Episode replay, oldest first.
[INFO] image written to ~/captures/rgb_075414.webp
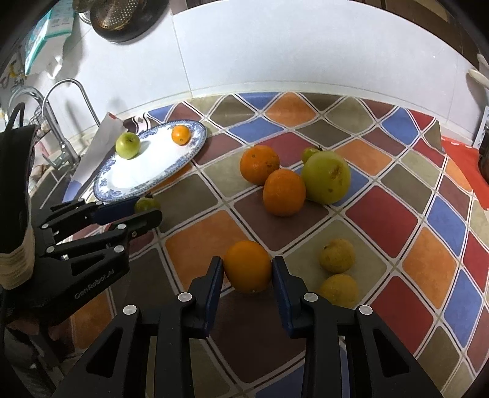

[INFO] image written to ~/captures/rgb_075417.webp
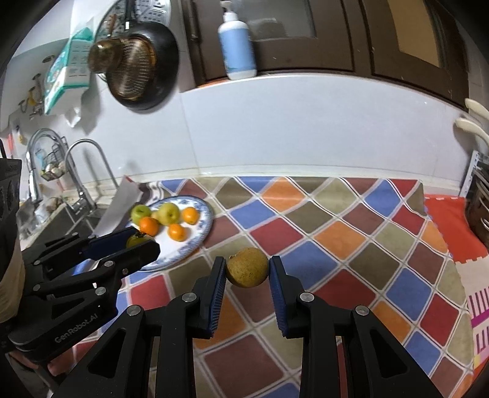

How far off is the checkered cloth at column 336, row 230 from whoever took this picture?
30 centimeters
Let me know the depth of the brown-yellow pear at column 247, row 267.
11 centimeters
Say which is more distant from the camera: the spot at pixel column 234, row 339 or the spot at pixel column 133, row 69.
the spot at pixel column 133, row 69
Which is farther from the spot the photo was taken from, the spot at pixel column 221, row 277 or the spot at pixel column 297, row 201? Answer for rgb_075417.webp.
the spot at pixel column 297, row 201
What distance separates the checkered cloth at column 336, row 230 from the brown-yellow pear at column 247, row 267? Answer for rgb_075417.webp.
24 centimeters
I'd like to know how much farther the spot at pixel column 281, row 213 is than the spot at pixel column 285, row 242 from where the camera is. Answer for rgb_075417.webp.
6 centimeters
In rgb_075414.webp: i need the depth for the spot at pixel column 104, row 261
8 centimeters
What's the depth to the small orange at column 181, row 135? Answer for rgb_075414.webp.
26 centimeters
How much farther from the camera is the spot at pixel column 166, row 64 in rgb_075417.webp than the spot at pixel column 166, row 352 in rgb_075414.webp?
22 centimeters
